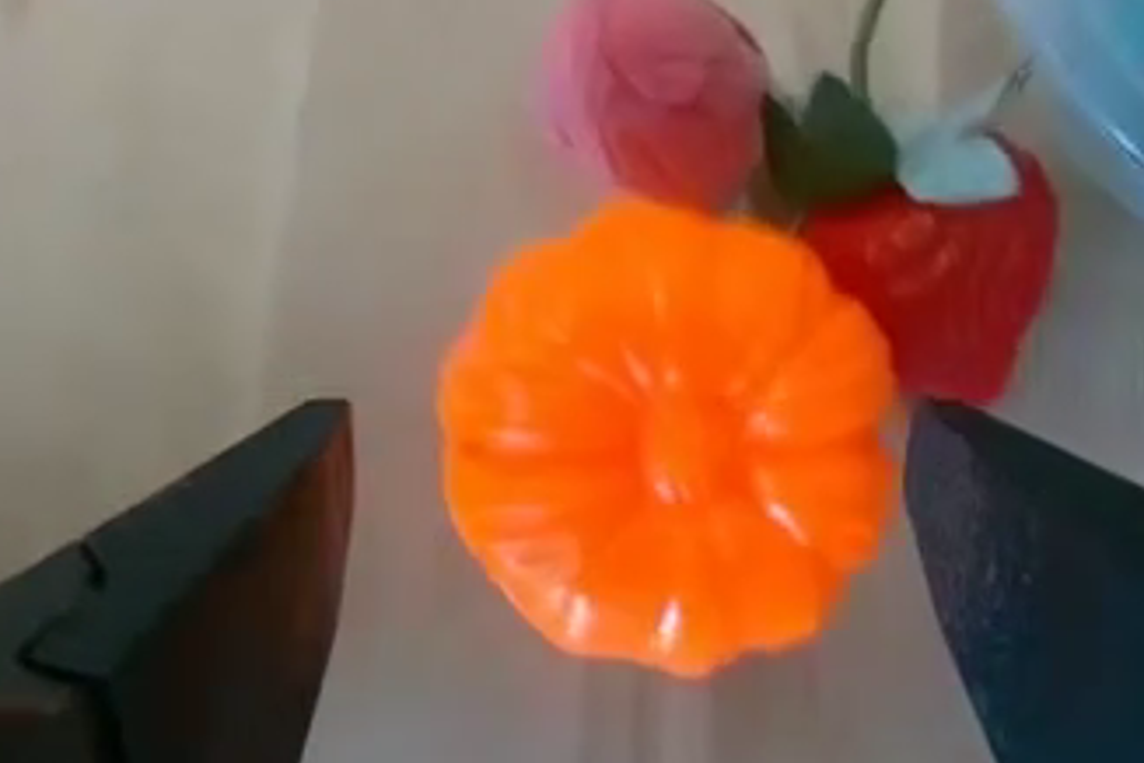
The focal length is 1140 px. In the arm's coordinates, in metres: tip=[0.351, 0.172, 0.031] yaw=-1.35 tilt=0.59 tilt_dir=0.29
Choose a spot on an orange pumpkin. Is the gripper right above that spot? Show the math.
Orange pumpkin: at (669, 435)
Going straight down, the gripper lands at: (652, 466)
Gap right in the image ~ 0.002 m
Gap up in the image ~ 0.003 m
Image right, in the arm's axes = (cos(yaw), sin(yaw)) = (cos(-1.35), sin(-1.35)) = (0.219, -0.976)
Image up, in the arm's axes = (-sin(yaw), cos(yaw)) = (0.976, 0.219)
Move = gap right * image right + gap up * image up = 0.002 * (0.219, -0.976) + 0.003 * (0.976, 0.219) = (0.003, -0.001) m
Target = tip + move = (0.351, 0.172) + (0.003, -0.001) = (0.354, 0.171) m
Length of the move = sqrt(0.003**2 + (-0.001)**2) = 0.003 m
Lined up (within 0.02 m)? 0.003 < 0.02, so yes
